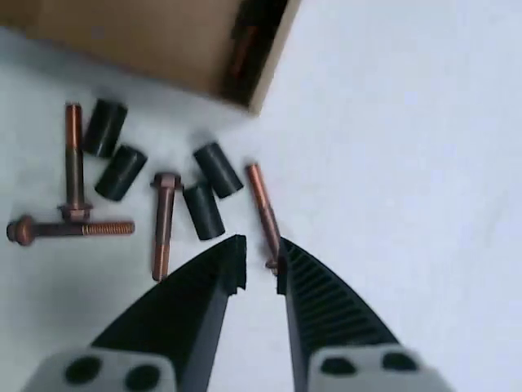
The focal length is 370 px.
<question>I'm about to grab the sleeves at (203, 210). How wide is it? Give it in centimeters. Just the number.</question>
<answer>1.7</answer>
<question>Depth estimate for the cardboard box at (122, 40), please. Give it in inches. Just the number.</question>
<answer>8.5</answer>
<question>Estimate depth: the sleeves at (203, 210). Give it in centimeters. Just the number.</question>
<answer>22.0</answer>
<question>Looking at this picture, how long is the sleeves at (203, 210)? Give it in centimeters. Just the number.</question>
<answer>3.5</answer>
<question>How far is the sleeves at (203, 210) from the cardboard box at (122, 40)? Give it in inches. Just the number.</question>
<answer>4.3</answer>
